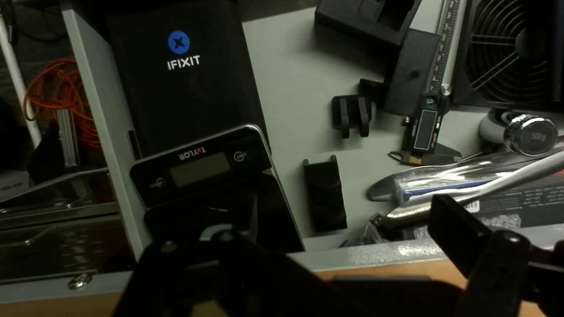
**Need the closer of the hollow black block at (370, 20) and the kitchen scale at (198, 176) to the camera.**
hollow black block

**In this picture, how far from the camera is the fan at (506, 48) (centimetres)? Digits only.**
30.9

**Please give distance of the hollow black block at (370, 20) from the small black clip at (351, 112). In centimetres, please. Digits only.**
8.9

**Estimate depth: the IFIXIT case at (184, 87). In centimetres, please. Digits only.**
32.8

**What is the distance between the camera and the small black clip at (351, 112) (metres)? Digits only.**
0.334

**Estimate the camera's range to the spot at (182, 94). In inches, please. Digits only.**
13.0

